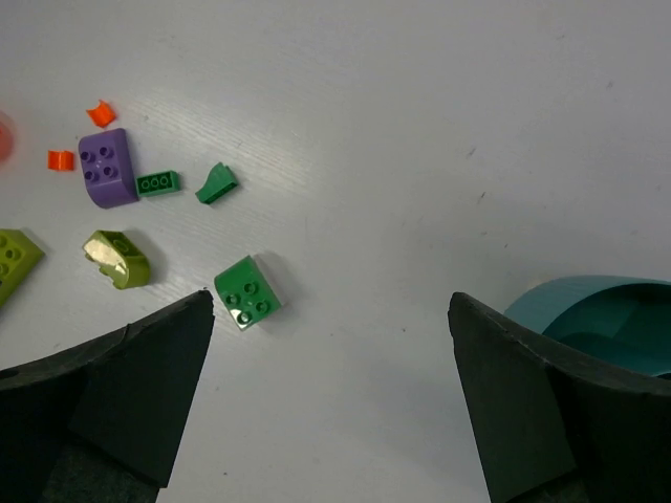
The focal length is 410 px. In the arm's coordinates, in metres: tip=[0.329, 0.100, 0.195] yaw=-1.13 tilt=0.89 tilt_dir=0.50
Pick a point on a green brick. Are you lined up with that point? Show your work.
Green brick: at (157, 183)
Going straight down, the gripper lands at: (357, 276)
Gap right in the image ≈ -0.162 m
Gap up in the image ≈ 0.074 m
Image right, in the arm's axes = (cos(yaw), sin(yaw)) = (cos(-1.13), sin(-1.13)) = (0.427, -0.904)
Image up, in the arm's axes = (-sin(yaw), cos(yaw)) = (0.904, 0.427)
Move = gap right × image right + gap up × image up = -0.162 × (0.427, -0.904) + 0.074 × (0.904, 0.427) = (-0.002, 0.178) m
Target = tip + move = (0.329, 0.100) + (-0.002, 0.178) = (0.327, 0.278) m
Length of the move = √((-0.002)² + 0.178²) = 0.178 m
Lined up (within 0.02 m)? 0.178 ≥ 0.02, so no
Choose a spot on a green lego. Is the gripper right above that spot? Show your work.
Green lego: at (245, 292)
Going straight down, the gripper lands at: (357, 276)
Gap right in the image ≈ -0.078 m
Gap up in the image ≈ -0.012 m
Image right, in the arm's axes = (cos(yaw), sin(yaw)) = (cos(-1.13), sin(-1.13)) = (0.427, -0.904)
Image up, in the arm's axes = (-sin(yaw), cos(yaw)) = (0.904, 0.427)
Move = gap right × image right + gap up × image up = -0.078 × (0.427, -0.904) + (-0.012) × (0.904, 0.427) = (-0.044, 0.065) m
Target = tip + move = (0.329, 0.100) + (-0.044, 0.065) = (0.285, 0.165) m
Length of the move = √((-0.044)² + 0.065²) = 0.078 m
Lined up (within 0.02 m)? 0.078 ≥ 0.02, so no
